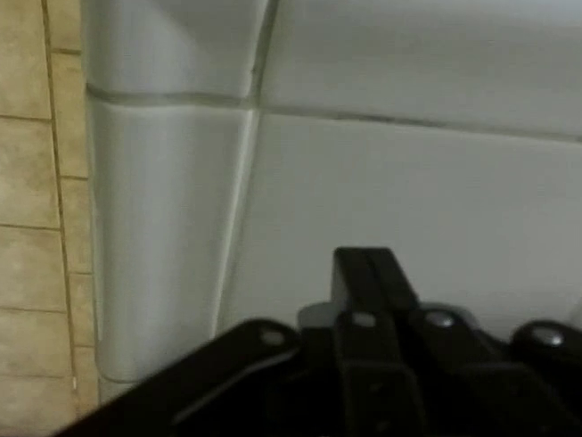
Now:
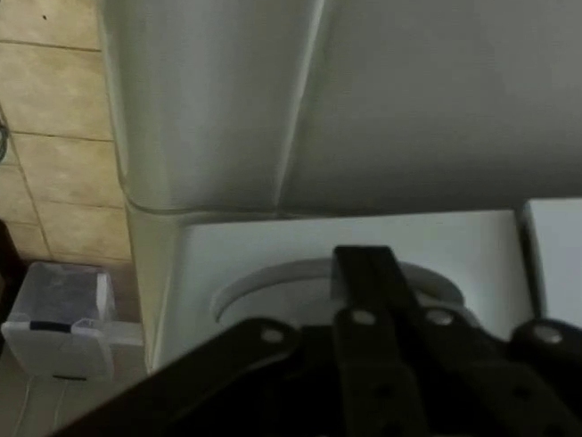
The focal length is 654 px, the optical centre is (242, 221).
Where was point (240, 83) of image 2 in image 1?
[179, 299]
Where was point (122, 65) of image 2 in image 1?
[104, 290]
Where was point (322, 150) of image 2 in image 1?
hidden
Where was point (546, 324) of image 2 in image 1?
on the gripper
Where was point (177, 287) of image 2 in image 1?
hidden
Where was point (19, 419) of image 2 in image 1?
out of view
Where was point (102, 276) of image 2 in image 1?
out of view
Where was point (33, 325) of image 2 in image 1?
out of view
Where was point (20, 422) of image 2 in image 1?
out of view
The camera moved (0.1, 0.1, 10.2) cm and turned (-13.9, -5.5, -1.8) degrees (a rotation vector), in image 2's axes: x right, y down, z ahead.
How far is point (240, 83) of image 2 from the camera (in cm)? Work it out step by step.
Match in image 1: (179, 299)
Lens distortion: small
Without the rotation = (179, 299) rotated by (13.9, 5.5, 1.8) degrees = (242, 138)
Shift in y = 138 - 83 = 55 px
Pixels from centre = 138 - 221 = -83 px
Depth = (focal length * move down - pixels from centre * move ahead) / shift = (654 * 0.1 - (-83) * 10.2) / 55 = (65.4 - (-846.6)) / 55 = 912 / 55 = 16.6 cm
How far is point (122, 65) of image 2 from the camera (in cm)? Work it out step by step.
Match in image 1: (104, 290)
Lens distortion: small
Without the rotation = (104, 290) rotated by (13.9, 5.5, 1.8) degrees = (169, 127)
Shift in y = 127 - 65 = 62 px
Pixels from centre = 127 - 221 = -94 px
Depth = (focal length * move down - pixels from centre * move ahead) / shift = (654 * 0.1 - (-94) * 10.2) / 62 = (65.4 - (-958.8)) / 62 = 1024.2 / 62 = 16.5 cm
